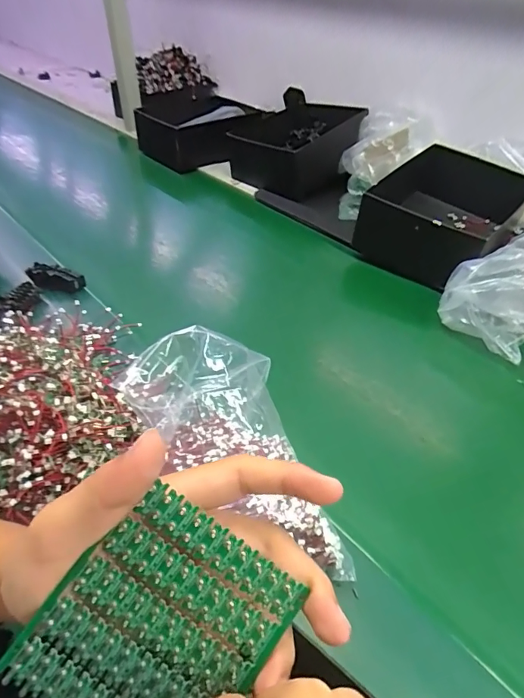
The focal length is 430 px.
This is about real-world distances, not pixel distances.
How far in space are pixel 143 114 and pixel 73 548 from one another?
0.977m

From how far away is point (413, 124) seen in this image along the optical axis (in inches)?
32.67

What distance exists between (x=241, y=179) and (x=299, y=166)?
124mm

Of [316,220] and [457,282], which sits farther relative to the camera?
[316,220]

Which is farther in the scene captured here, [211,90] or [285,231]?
[211,90]

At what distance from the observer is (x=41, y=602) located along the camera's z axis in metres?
0.155

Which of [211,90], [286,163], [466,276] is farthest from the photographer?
[211,90]

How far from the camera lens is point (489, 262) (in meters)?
0.543

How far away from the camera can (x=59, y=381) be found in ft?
1.210

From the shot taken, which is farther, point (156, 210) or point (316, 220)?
point (156, 210)

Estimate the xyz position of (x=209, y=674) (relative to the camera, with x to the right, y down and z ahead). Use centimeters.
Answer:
(-2.0, 12.6, 15.8)

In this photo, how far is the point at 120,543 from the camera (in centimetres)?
16.2

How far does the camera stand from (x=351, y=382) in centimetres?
68.2

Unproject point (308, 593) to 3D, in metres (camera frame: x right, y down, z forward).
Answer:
(0.019, 0.099, 0.169)

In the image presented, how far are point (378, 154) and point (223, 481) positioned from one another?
30.88 inches

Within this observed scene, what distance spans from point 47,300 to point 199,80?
3.260 ft

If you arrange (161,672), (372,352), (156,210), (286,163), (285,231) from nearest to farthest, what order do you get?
(161,672), (372,352), (285,231), (286,163), (156,210)

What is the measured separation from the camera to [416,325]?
634mm

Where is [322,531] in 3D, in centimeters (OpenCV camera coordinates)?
(4.4, 13.3, 30.6)

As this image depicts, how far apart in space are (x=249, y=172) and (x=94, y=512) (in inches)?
33.89

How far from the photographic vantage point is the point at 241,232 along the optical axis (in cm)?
85.0

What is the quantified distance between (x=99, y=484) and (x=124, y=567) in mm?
37

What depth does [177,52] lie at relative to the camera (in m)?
1.192
